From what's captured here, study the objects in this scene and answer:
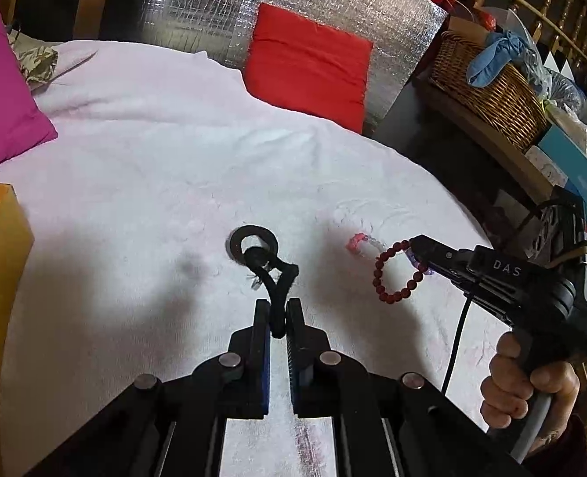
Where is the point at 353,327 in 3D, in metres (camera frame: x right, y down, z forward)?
(0.057, 0.082, 0.237)

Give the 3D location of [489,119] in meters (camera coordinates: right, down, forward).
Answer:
(0.587, -0.347, 0.586)

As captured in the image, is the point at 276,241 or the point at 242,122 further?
the point at 242,122

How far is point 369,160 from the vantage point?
552 millimetres

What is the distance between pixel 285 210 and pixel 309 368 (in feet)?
0.81

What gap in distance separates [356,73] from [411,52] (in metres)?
0.29

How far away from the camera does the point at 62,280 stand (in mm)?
148

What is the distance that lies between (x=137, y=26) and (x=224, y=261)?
2.950ft

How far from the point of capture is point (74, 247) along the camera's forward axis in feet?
0.56

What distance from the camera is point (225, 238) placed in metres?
0.25

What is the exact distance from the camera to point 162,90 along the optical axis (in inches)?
14.71

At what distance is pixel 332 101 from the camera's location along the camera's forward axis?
710mm

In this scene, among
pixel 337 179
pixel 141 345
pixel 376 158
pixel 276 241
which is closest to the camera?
pixel 141 345

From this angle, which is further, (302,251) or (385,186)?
(385,186)

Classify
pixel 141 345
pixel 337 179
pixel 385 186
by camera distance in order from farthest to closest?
pixel 385 186
pixel 337 179
pixel 141 345

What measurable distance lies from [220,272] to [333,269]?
0.12 m

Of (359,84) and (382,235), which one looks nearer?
(382,235)

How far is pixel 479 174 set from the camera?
881 millimetres

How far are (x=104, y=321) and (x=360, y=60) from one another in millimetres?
957

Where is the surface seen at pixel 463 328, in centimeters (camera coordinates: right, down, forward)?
(23.5, 12.2, 30.2)

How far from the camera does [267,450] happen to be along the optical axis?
0.14m

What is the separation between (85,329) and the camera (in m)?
0.14

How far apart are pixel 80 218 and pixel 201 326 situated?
0.497ft
